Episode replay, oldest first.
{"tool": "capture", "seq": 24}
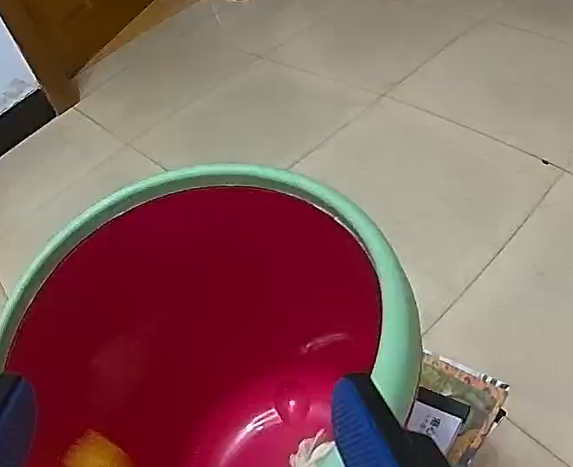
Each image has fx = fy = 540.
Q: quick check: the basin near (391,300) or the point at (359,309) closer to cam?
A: the basin near (391,300)
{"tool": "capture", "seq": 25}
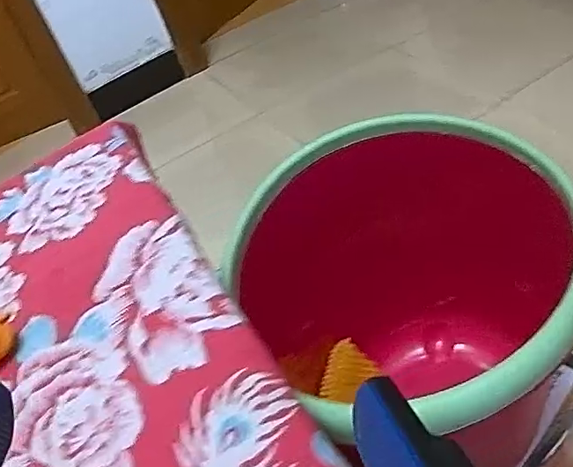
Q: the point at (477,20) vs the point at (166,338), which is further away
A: the point at (477,20)
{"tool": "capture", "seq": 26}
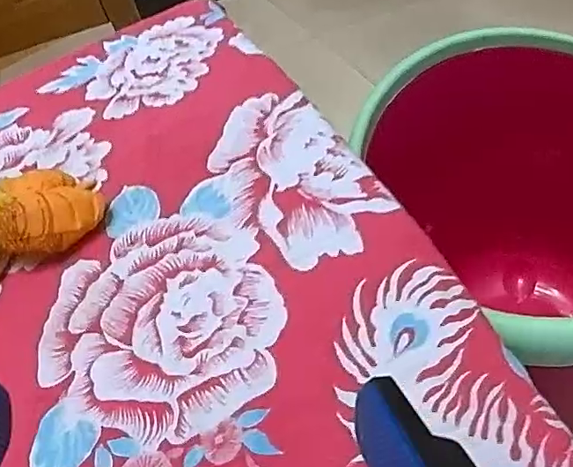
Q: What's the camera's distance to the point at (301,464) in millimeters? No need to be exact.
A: 173 mm
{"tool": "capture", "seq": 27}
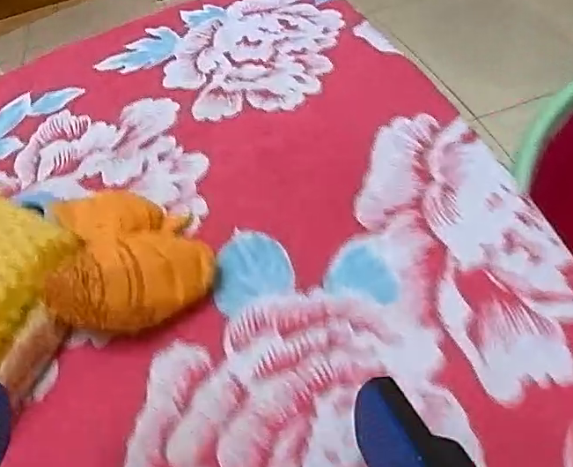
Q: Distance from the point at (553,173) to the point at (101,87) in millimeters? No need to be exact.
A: 270 mm
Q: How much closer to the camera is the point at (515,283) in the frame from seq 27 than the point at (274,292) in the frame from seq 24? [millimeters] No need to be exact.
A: 194 mm
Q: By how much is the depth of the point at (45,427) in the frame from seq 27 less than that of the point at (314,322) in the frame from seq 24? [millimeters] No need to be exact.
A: 222 mm
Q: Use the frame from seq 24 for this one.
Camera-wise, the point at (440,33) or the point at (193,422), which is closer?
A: the point at (193,422)
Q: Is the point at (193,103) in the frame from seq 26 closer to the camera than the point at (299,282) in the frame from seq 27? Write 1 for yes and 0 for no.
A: 0
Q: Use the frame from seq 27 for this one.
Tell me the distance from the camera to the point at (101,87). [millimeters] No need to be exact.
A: 305 mm
